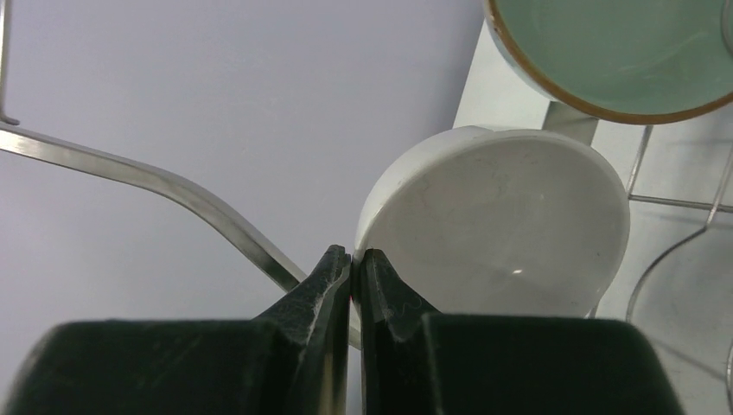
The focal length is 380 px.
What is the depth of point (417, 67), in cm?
57.1
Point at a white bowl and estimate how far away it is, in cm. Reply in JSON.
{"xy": [494, 218], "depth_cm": 15.9}
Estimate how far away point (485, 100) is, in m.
0.462
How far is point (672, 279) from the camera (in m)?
0.185
